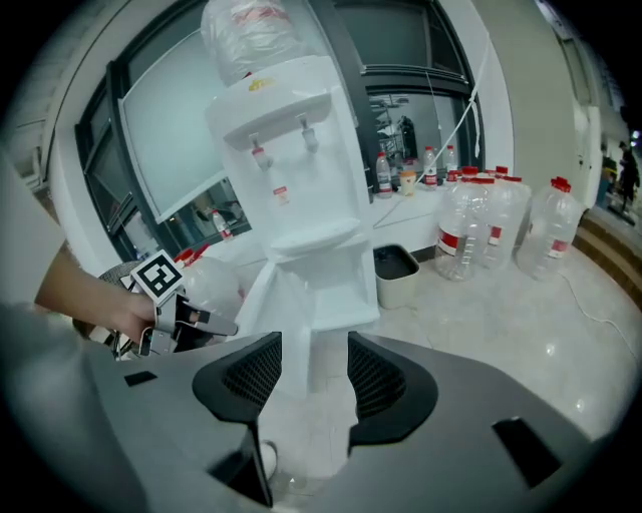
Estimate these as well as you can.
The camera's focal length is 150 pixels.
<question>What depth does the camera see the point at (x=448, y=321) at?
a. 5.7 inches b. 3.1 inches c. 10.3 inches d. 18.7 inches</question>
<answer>d. 18.7 inches</answer>
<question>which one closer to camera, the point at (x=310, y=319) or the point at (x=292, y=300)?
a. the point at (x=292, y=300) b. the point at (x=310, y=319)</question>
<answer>a. the point at (x=292, y=300)</answer>
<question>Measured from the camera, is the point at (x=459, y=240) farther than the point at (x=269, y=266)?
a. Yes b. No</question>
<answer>a. Yes</answer>
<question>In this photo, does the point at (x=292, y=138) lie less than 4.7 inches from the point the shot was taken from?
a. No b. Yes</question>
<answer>a. No</answer>
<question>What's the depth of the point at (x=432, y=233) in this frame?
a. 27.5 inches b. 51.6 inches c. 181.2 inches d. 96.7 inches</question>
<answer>a. 27.5 inches</answer>
